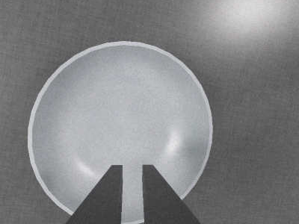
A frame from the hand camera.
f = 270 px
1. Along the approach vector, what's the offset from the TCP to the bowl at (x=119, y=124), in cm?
9.2 cm
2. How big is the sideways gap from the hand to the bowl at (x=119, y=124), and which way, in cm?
Left 1.2 cm
